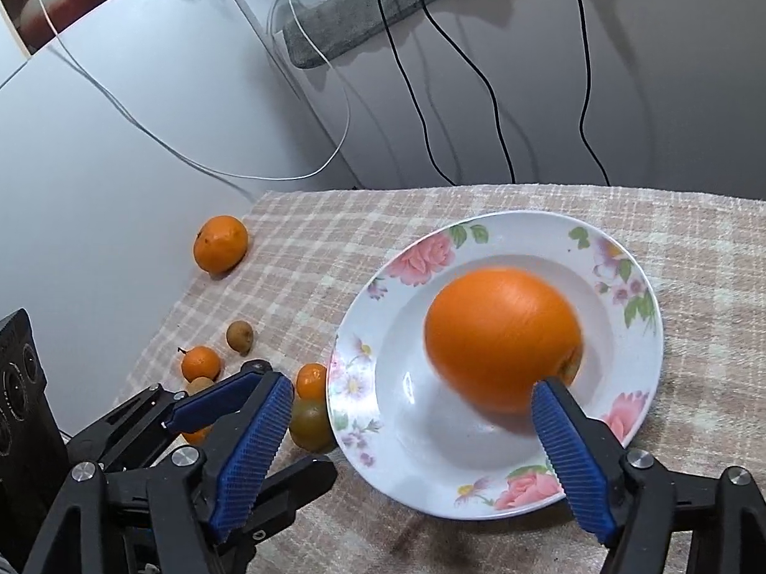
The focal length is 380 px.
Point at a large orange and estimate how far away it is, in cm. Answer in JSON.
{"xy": [501, 332], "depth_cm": 15.3}
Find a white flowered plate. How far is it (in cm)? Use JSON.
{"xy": [418, 444], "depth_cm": 17.9}
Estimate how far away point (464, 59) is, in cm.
39.1
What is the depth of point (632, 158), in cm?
38.4
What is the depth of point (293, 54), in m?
0.471
